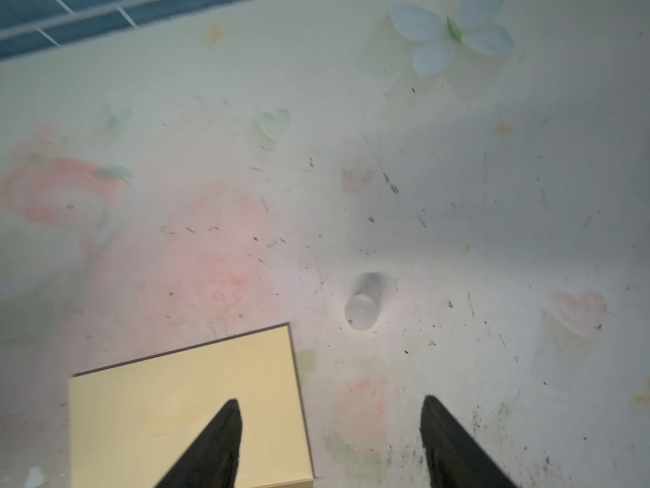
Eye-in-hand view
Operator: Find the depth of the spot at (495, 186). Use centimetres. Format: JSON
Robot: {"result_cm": 23.0}
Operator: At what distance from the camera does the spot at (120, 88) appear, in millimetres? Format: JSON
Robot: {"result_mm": 331}
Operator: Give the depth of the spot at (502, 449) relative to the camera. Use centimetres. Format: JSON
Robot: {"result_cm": 19.0}
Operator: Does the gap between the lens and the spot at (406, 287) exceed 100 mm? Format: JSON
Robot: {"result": true}
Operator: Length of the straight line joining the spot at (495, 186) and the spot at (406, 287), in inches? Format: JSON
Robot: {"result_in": 4.3}
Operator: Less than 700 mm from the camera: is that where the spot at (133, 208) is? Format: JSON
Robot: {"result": true}
